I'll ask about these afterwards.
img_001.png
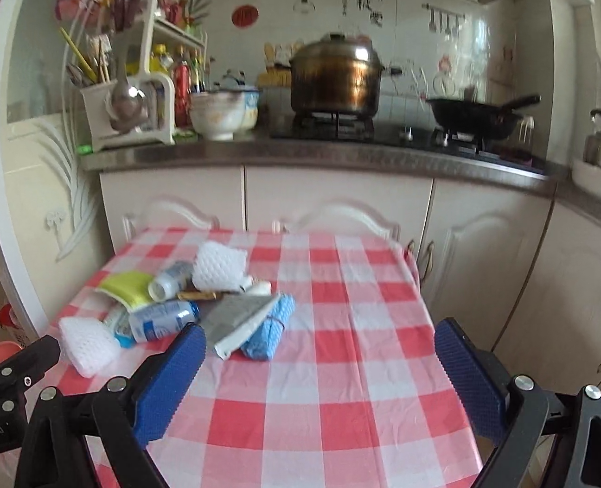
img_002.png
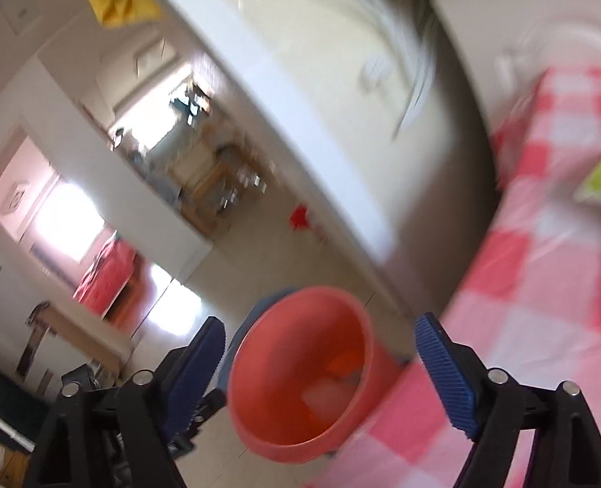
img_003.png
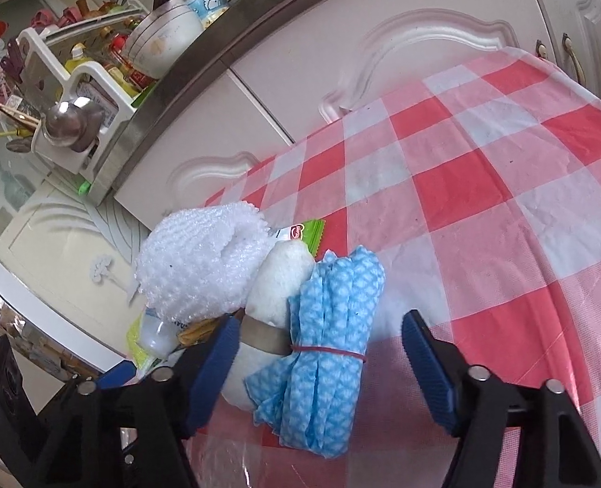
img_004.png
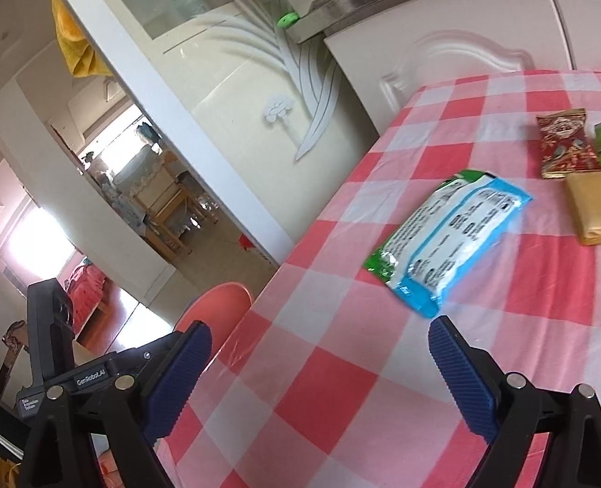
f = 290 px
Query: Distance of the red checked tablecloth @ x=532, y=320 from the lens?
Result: I'd say 10.6 cm.
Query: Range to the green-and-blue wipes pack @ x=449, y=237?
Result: About 15.6 cm.
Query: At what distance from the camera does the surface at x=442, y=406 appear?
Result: The surface at x=442, y=406 sits about 11.1 cm away.
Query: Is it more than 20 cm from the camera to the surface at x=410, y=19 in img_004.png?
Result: Yes
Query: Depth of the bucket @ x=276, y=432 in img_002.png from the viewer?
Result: The depth is 31.1 cm.
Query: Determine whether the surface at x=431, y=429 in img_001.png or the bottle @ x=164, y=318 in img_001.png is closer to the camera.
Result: The nearer one is the surface at x=431, y=429 in img_001.png.
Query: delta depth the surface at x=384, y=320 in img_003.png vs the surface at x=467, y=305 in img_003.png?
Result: About 2.6 cm.
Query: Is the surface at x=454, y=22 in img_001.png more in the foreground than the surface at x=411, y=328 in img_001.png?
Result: No
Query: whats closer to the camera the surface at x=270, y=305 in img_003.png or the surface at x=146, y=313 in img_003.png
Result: The surface at x=270, y=305 in img_003.png is closest.
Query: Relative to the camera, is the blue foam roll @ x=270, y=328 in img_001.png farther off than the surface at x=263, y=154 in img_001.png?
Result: No
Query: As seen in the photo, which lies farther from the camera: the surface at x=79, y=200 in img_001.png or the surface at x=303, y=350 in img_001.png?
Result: That's the surface at x=79, y=200 in img_001.png.
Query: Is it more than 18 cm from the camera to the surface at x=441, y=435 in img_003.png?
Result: No
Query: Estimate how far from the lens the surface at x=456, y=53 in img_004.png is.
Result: It's about 30.0 cm away.
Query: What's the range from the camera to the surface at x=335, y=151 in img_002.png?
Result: Maybe 32.0 cm.
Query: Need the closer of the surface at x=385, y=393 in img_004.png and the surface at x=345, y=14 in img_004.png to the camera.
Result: The surface at x=385, y=393 in img_004.png is in front.
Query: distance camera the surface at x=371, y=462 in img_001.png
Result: About 19.7 cm from the camera.
